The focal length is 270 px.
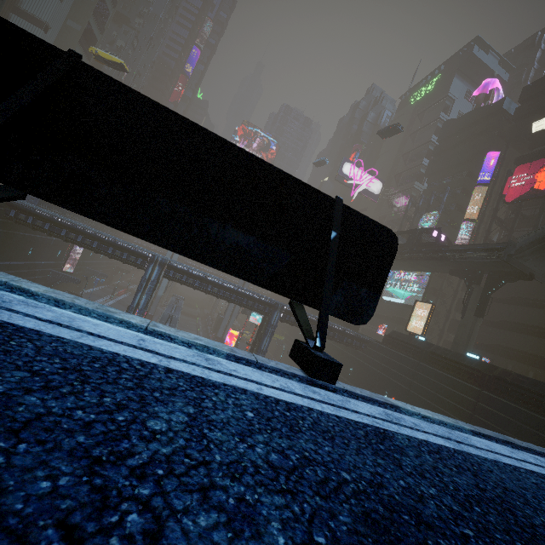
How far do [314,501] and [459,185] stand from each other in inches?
2236

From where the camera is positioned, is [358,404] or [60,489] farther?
[358,404]

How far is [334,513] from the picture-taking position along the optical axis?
4.02ft

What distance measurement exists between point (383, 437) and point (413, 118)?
91487 mm

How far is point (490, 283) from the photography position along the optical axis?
27.0m

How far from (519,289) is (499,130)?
94.1 ft

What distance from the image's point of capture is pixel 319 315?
3924mm

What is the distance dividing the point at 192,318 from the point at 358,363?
48279mm

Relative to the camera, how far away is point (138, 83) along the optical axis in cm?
7181

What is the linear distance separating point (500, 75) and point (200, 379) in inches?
3763

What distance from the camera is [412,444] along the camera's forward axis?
2.51 meters

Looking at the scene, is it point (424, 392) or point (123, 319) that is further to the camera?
point (424, 392)

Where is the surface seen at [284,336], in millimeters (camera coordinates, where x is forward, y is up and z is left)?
(57969, -13677, -2627)

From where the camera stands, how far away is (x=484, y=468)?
263cm

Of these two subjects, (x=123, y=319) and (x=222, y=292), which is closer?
(x=123, y=319)

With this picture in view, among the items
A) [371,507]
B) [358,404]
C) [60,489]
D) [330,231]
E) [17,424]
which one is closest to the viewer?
[60,489]

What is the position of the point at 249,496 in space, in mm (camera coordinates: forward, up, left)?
(1123, -925, 93)

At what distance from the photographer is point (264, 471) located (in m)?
1.32

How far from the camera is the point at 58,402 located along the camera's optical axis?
122cm

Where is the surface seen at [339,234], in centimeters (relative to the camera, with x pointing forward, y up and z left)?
(517, 72, -127)

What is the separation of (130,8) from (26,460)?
9486 centimetres

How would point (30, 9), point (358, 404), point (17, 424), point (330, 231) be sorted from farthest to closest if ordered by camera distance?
point (30, 9)
point (330, 231)
point (358, 404)
point (17, 424)

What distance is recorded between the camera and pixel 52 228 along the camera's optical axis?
24.3 m
